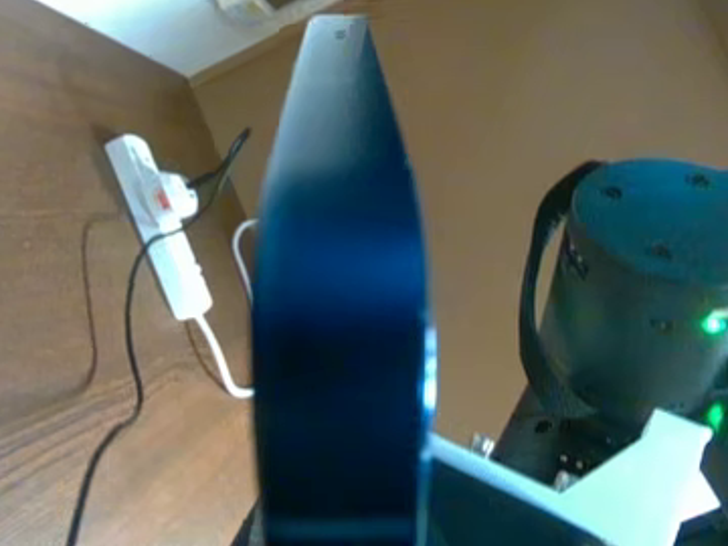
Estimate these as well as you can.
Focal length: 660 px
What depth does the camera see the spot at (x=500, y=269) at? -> From where the picture was taken, the spot at (x=500, y=269) is about 101 cm away.
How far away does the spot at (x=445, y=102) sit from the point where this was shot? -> In camera coordinates, the spot at (x=445, y=102) has a depth of 101 cm.
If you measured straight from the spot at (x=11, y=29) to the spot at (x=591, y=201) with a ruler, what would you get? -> The spot at (x=11, y=29) and the spot at (x=591, y=201) are 59 cm apart.
